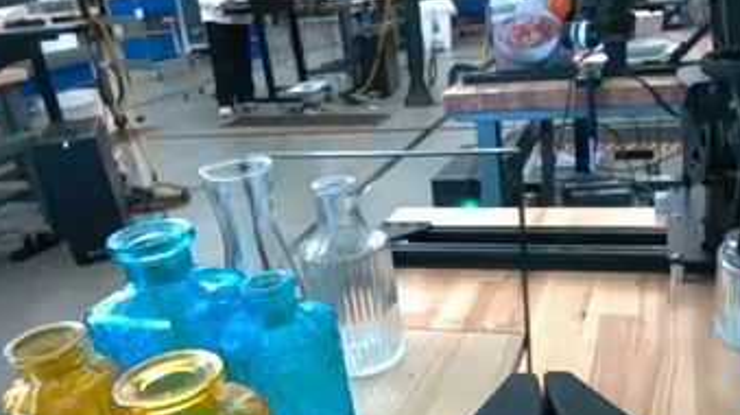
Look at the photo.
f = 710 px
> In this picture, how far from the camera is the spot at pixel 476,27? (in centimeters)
I'd say 517.0 centimeters.
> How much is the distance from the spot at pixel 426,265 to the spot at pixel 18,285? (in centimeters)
Around 303.2 centimeters, point to point.
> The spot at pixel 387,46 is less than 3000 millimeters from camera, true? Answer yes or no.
No.
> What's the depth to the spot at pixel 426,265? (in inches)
The camera is 29.4 inches from the spot at pixel 426,265.
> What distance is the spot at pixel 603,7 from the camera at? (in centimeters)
170.5 centimeters, roughly.
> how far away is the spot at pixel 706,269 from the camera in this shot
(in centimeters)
Around 61.9 centimeters.
